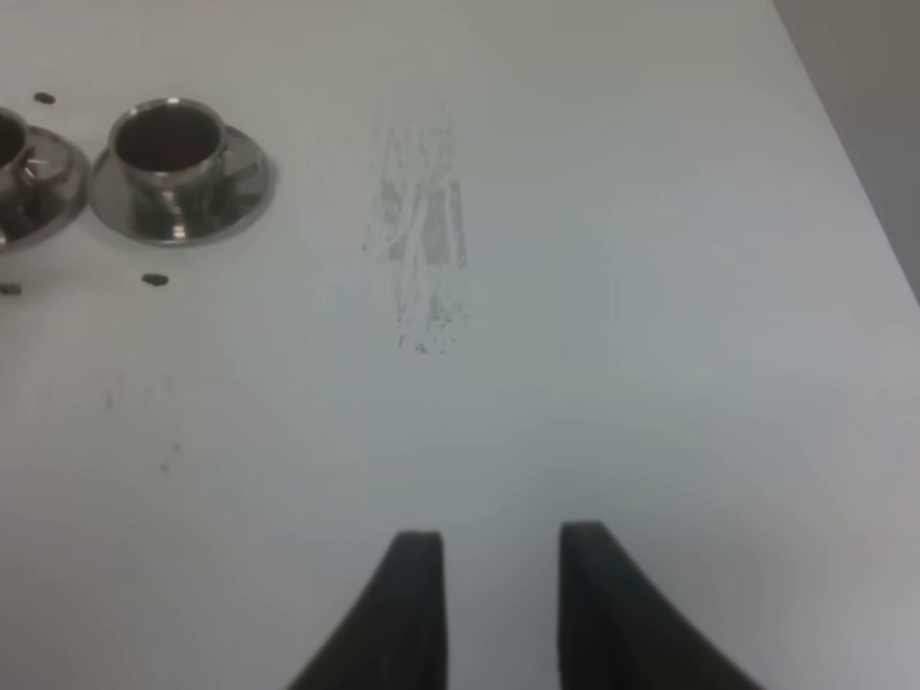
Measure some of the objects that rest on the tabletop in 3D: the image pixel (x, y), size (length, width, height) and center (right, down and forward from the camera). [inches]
metal saucer: [246, 187], [3.7, 2.5, 0.8], [-5.8, -3.2, 18.3] in

